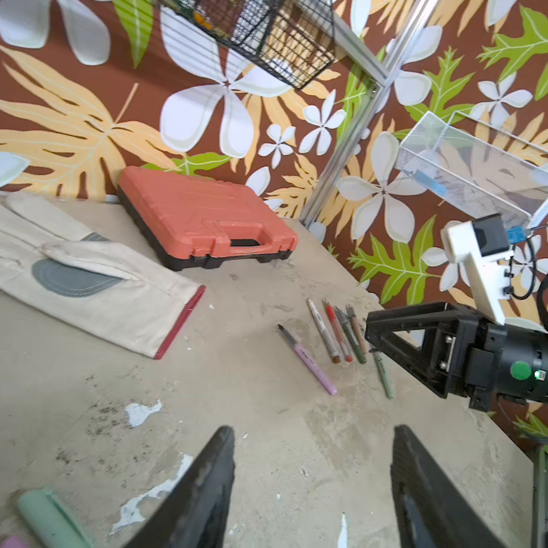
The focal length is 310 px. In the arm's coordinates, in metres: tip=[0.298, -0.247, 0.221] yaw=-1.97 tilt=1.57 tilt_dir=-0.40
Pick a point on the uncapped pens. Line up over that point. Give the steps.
Uncapped pens: at (325, 334)
Going straight down, the gripper lands: below the image
Offset right in the image ≈ 0.128 m
Offset up in the image ≈ 0.340 m
Image right, in the arm's axes = (cos(yaw), sin(yaw)) = (cos(-1.97), sin(-1.97)) = (-0.389, -0.921)
Image up, in the arm's axes = (-sin(yaw), cos(yaw)) = (0.921, -0.389)
Move = offset right · image right + offset up · image up = 0.128 · (-0.389, -0.921) + 0.340 · (0.921, -0.389) = (0.263, -0.250) m
Goal = tip + move = (0.298, -0.247) + (0.263, -0.250) = (0.561, -0.497) m
Length of the move = √(0.263² + (-0.250)²) = 0.363 m
Already lined up (within 0.02 m)? 0.363 ≥ 0.02, so no
